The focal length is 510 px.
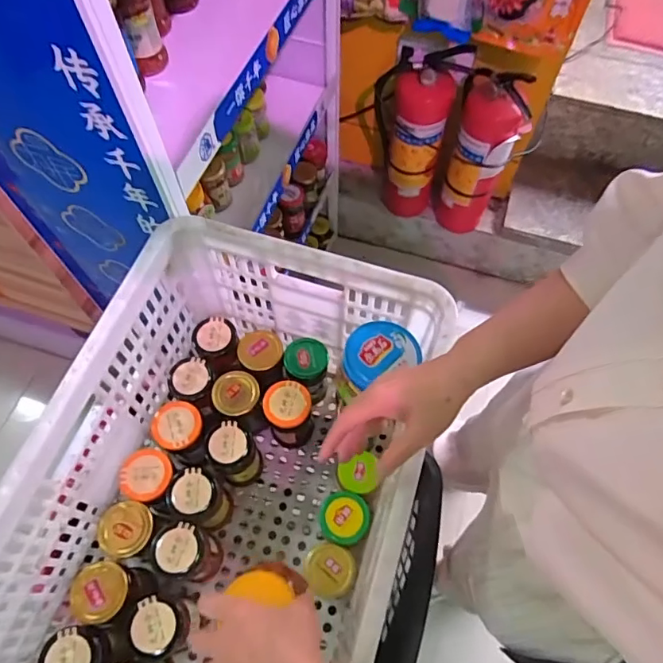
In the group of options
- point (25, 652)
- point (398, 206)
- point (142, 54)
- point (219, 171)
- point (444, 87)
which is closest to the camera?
point (25, 652)

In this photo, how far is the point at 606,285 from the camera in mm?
356

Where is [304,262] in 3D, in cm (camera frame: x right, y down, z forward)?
(-3.1, -8.1, 59.7)

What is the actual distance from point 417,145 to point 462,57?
0.655 feet

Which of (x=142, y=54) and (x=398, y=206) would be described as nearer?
(x=142, y=54)

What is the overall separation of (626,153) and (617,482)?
128.1 centimetres

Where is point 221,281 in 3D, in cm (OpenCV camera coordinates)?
(-15.2, -7.0, 70.2)

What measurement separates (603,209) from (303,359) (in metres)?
0.440

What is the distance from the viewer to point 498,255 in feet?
4.704

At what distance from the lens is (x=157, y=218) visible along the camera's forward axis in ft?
2.127

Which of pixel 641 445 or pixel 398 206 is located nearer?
pixel 641 445

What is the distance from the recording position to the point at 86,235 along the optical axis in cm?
76.4

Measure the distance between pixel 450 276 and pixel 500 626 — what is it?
3.811ft

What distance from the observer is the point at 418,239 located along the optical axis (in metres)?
1.448

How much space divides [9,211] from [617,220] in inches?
31.87

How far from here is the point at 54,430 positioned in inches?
20.29

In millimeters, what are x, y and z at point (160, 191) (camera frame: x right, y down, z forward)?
(-198, -162, 588)

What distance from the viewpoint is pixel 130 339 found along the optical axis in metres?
0.607

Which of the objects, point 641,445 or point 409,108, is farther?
point 409,108

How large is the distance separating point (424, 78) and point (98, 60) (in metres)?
0.767

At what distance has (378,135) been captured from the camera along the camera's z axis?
4.458 ft

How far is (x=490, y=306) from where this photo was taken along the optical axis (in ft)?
5.275

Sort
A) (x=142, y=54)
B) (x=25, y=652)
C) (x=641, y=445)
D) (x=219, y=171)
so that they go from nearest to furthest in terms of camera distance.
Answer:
(x=641, y=445) → (x=25, y=652) → (x=142, y=54) → (x=219, y=171)
